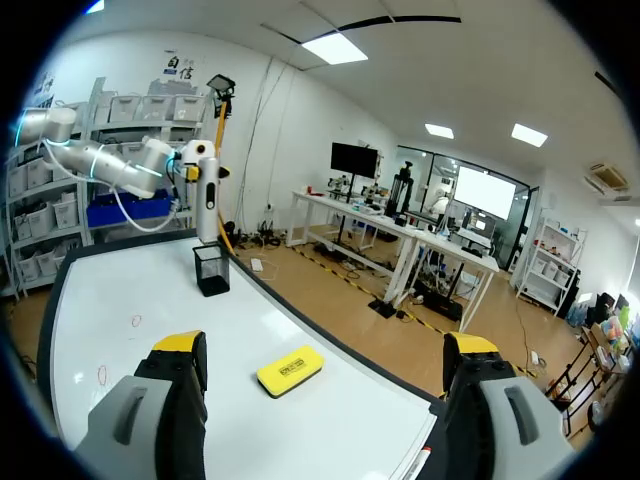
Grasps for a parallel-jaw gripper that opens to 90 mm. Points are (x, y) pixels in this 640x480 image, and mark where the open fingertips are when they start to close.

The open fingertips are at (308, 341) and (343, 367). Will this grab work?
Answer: No

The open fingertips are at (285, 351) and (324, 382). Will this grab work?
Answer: Yes

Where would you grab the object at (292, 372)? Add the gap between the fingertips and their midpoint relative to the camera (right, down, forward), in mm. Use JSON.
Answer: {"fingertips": [[265, 363], [303, 395]], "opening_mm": 85, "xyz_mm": [-66, 211, 277]}

